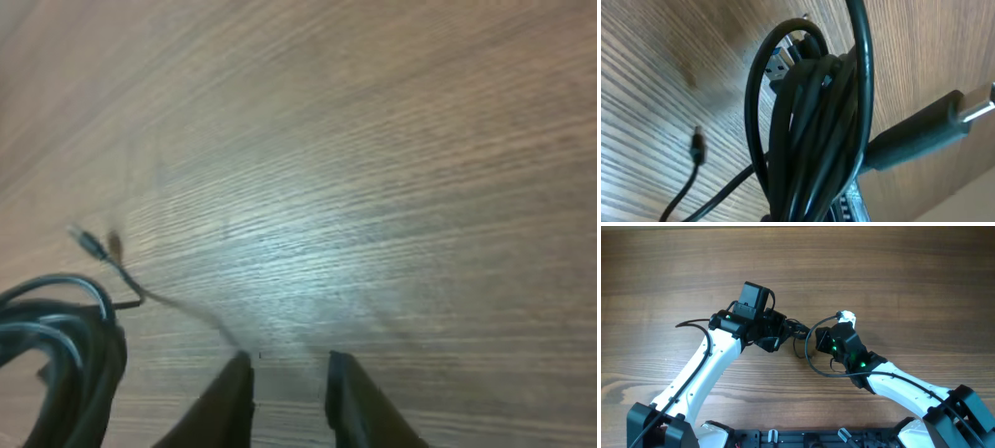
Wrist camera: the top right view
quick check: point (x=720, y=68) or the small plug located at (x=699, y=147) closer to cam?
point (x=720, y=68)
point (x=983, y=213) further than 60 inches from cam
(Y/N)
N
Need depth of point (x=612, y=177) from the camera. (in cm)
~23.6 centimetres
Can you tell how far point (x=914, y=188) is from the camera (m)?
~0.630 metres
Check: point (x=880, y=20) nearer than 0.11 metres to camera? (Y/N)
N
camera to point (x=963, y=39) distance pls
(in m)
~0.331 metres
